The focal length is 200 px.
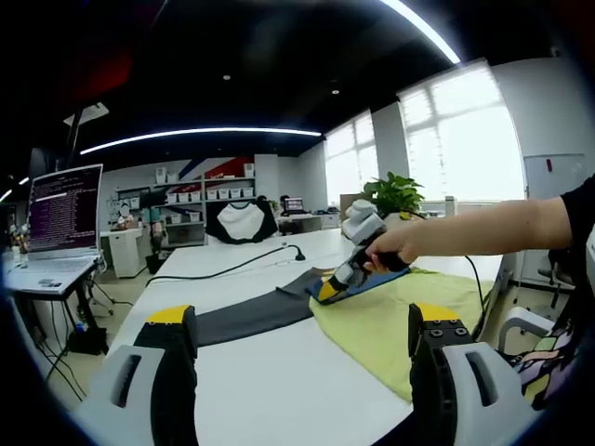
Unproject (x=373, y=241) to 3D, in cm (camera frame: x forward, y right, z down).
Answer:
(31.0, 11.4, 3.4)

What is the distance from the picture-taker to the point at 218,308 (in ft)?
1.130

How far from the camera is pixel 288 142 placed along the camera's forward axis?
503.7 cm

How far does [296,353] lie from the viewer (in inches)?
8.86

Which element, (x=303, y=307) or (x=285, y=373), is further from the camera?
(x=303, y=307)

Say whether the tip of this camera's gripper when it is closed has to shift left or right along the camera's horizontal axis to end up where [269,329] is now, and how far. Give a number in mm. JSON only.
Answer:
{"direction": "left", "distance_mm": 56}

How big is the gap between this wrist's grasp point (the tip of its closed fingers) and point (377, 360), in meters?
0.174

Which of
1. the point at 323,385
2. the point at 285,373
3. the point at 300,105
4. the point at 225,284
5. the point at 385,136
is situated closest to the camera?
the point at 323,385

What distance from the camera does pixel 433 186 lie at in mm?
2223

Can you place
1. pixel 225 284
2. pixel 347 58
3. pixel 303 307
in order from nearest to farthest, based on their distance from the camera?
pixel 303 307, pixel 225 284, pixel 347 58

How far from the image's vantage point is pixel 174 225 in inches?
167.77

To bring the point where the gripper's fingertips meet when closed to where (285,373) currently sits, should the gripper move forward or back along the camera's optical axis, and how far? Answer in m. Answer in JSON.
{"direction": "forward", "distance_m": 0.062}

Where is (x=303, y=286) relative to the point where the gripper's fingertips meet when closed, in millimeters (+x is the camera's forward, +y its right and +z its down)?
(330, 0, 109)

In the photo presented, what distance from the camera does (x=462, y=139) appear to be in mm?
1683

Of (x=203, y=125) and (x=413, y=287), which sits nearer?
(x=413, y=287)

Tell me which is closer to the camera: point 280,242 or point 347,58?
point 280,242

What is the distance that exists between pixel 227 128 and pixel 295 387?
4071 millimetres

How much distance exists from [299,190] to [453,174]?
435.9cm

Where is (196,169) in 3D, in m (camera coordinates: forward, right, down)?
(4.758, -3.023, -1.430)

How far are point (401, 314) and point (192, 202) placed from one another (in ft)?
17.285

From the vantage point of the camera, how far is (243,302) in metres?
0.380

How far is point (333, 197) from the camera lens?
4507mm

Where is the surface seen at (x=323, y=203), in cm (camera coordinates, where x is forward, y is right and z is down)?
(489.4, 46.6, -44.2)

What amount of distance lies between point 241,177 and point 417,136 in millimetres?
4336

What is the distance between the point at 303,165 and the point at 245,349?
225.82 inches

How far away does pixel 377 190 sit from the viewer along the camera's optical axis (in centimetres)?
106.2

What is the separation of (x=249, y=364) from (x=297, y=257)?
506 millimetres
